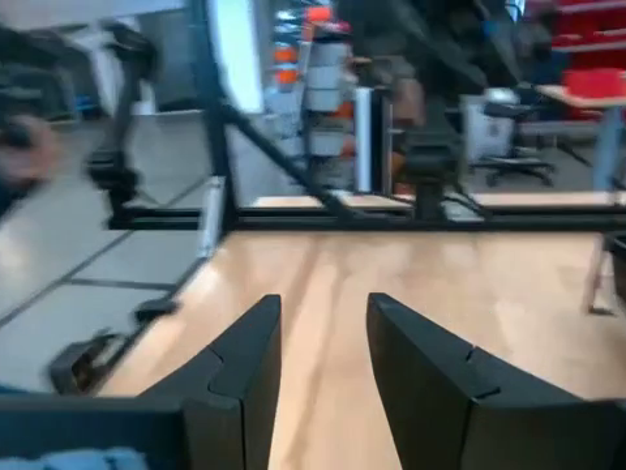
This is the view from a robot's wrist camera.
Q1. In this picture, how far from the camera is the point at [417, 355]? Tell me briefly.
A1. 76 millimetres.

Q2. In this picture, how far from the camera is the point at [579, 357]? Tell me briefly.
A2. 419 millimetres.

Q3. In this picture, how far from the camera is the point at [324, 306]? Tell me briefly.
A3. 517 millimetres.

Q4. In this picture, how far from the camera is the point at [347, 432]? Tell me briefly.
A4. 349 millimetres.

